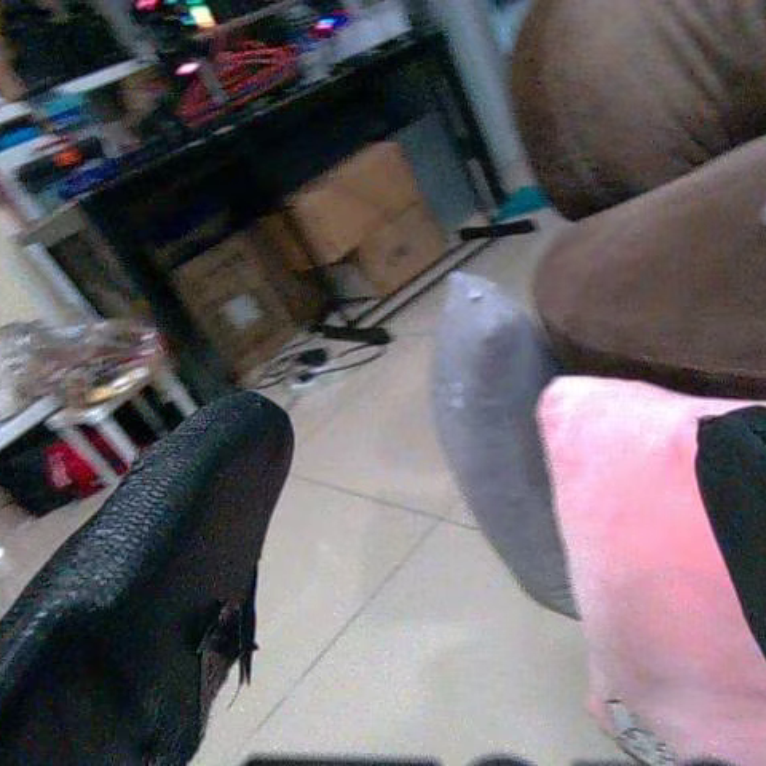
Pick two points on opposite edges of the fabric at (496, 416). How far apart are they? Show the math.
Actual span ≈ 35.7 cm
Edge pixels: (487, 280), (508, 567)
Span in pixels = √((508 − 487)² + (567 − 280)²) = 288 px
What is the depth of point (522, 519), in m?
0.744
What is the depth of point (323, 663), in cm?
92.3
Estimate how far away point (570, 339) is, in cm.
64.8
